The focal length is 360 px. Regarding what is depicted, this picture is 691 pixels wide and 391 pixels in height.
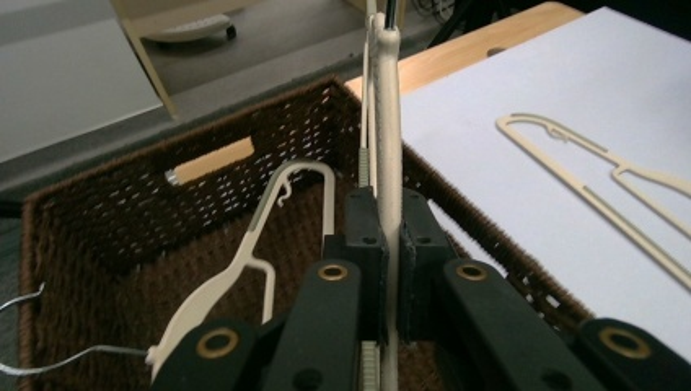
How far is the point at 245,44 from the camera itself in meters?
1.734

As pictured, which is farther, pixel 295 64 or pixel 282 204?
pixel 295 64

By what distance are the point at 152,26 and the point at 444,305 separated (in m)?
1.439

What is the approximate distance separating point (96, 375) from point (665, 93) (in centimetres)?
72.0

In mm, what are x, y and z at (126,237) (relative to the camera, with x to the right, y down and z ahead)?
(-195, 37, 312)

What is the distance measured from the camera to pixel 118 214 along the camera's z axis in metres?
0.295

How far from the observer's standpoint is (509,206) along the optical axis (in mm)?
382

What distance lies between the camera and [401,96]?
50.1cm

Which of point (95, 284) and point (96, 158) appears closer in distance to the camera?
point (95, 284)

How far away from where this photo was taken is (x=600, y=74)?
0.527m

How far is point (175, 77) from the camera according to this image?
1.577 meters

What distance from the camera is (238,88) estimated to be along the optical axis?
151.5 centimetres

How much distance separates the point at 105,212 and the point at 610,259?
0.459 meters

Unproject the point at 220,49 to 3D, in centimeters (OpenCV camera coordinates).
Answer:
(-60.7, -70.9, 170.9)

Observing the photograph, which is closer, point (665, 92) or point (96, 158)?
point (665, 92)

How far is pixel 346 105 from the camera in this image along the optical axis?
0.325m

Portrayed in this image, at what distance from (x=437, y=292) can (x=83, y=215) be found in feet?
0.994
